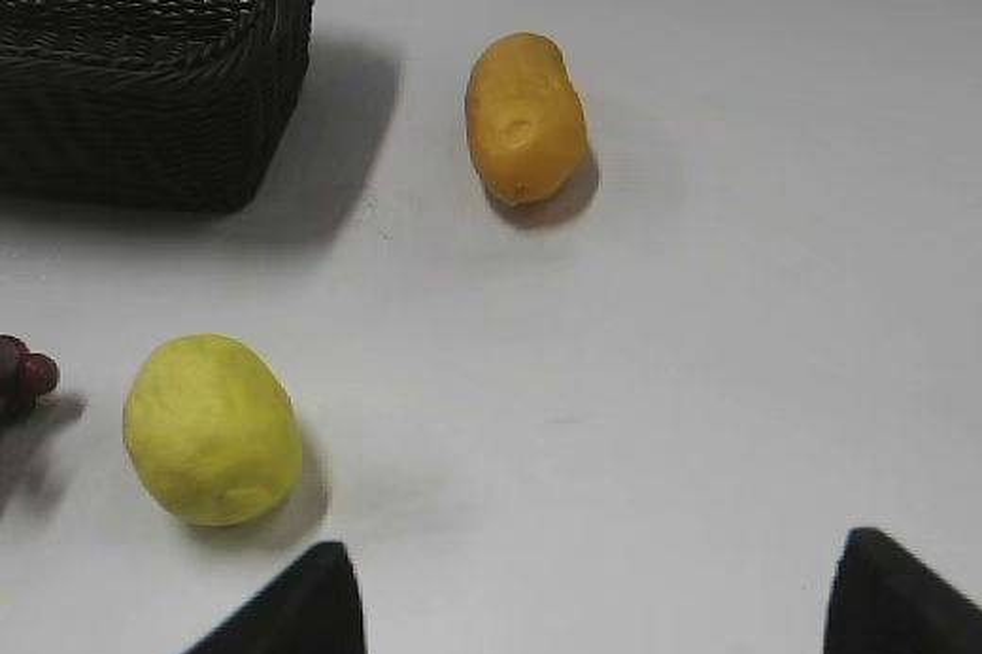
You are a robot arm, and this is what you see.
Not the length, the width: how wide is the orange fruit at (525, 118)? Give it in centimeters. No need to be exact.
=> Approximately 6 centimeters.
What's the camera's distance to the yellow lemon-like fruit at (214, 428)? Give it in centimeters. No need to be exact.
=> Approximately 33 centimeters.
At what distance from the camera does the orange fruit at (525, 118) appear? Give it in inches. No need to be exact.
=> Approximately 18 inches.
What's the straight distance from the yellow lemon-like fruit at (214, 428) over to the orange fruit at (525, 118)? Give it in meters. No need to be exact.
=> Approximately 0.22 meters.
